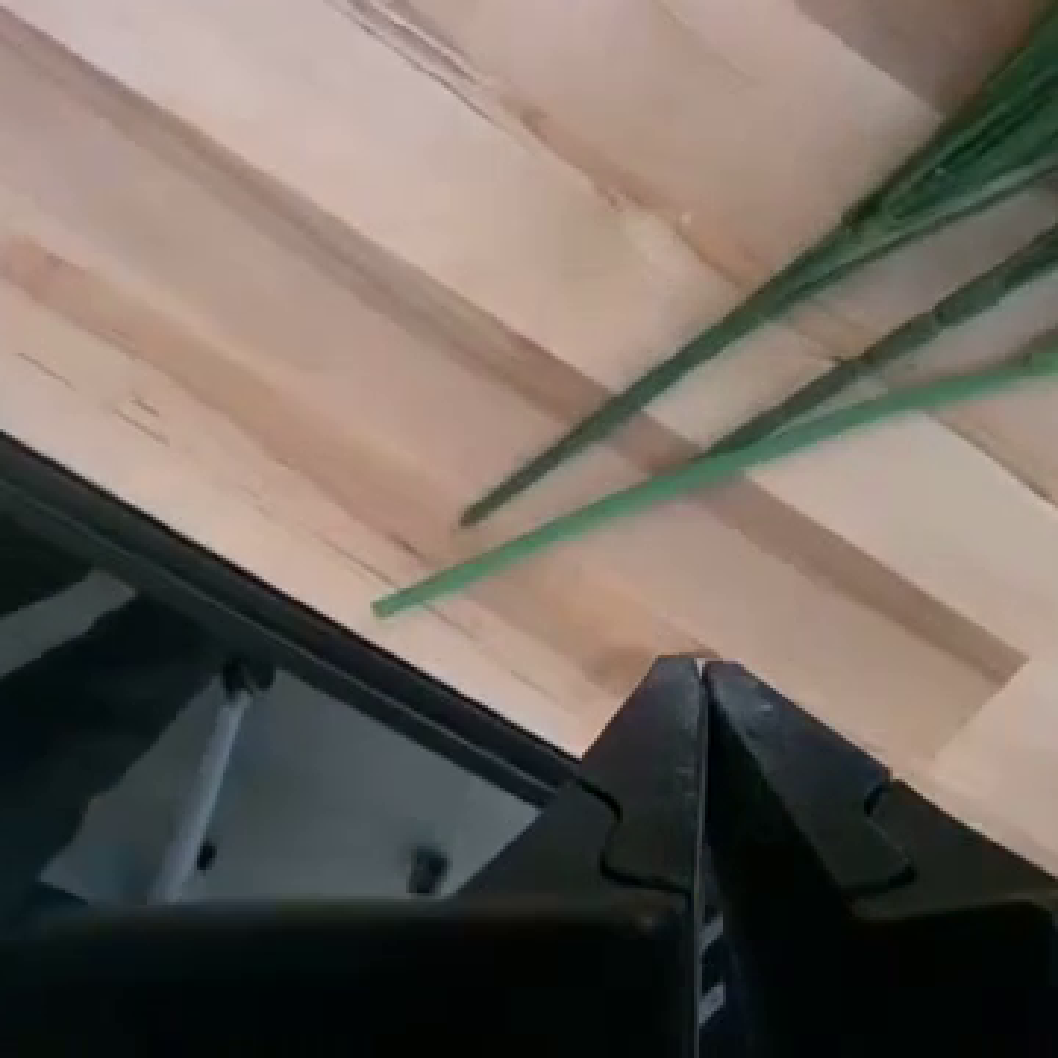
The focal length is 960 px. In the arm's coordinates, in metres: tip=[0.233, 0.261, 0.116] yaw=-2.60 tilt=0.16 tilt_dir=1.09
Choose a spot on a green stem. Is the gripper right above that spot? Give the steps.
Green stem: pixel (856, 415)
Where the gripper would land: (744, 383)
Gap right in the image ≈ 0.026 m
Gap up in the image ≈ -0.007 m
Image right, in the arm's axes = (cos(yaw), sin(yaw)) = (cos(-2.60), sin(-2.60)) = (-0.857, -0.516)
Image up, in the arm's axes = (-sin(yaw), cos(yaw)) = (0.516, -0.857)
Move = gap right * image right + gap up * image up = 0.026 * (-0.857, -0.516) + (-0.007) * (0.516, -0.857) = (-0.026, -0.007) m
New position = tip + move = (0.233, 0.261) + (-0.026, -0.007) = (0.207, 0.254) m
Length of the move = sqrt((-0.026)^2 + (-0.007)^2) = 0.027 m
Lined up (within 0.02 m)? 0.027 >= 0.02, so no
